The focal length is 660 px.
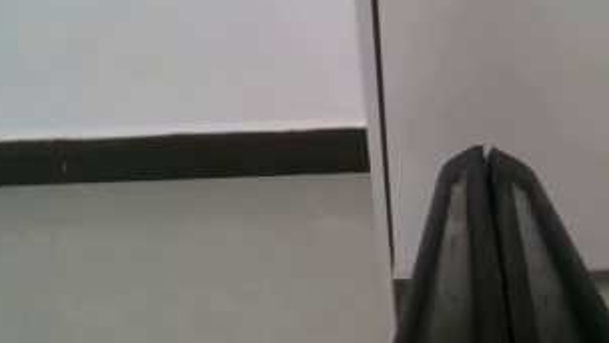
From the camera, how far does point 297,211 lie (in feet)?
2.813

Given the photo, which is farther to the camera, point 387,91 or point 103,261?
point 103,261

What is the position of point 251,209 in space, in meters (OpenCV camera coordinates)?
(-0.067, 0.050, 0.870)

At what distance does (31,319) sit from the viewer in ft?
2.667

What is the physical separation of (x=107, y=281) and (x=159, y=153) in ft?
0.570

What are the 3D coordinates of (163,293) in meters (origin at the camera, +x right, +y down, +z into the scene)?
(-0.164, 0.146, 0.809)

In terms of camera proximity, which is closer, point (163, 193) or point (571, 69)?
point (571, 69)

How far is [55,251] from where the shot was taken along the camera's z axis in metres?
0.871

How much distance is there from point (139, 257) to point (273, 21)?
33.4 cm

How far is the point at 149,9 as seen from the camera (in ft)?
2.495

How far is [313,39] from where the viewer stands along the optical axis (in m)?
0.766

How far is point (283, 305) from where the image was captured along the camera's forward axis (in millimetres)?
775

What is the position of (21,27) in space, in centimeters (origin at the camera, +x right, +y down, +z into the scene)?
(-30.6, -15.7, 78.9)

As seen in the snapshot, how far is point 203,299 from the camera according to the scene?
31.37 inches

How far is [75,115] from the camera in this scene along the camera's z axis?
0.870 meters

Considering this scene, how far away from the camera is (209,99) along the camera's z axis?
2.749ft

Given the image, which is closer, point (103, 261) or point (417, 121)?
point (417, 121)

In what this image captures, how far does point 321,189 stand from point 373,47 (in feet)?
1.529

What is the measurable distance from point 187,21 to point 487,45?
0.434m

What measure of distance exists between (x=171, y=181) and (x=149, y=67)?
172mm

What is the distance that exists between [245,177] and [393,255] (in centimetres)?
36.8
